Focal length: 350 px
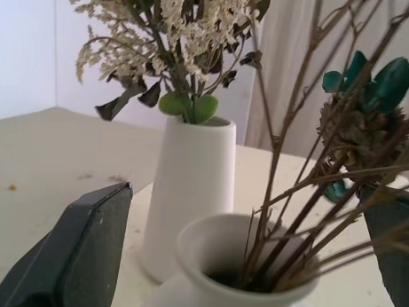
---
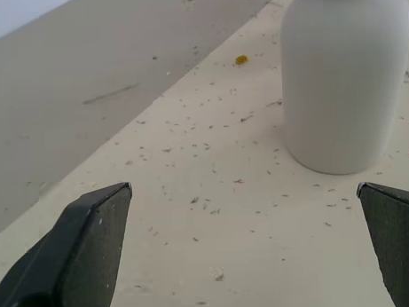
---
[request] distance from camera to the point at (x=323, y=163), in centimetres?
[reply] 24.8 cm.
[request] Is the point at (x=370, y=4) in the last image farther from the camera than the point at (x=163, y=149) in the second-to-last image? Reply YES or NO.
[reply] NO.
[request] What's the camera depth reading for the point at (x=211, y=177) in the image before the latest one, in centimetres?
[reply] 27.7 cm.
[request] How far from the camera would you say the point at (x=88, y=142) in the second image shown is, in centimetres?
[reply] 34.2 cm.
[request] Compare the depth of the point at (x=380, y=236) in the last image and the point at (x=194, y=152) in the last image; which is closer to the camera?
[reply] The point at (x=380, y=236) in the last image.
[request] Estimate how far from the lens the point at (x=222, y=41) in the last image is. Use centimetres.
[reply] 43.5 cm.
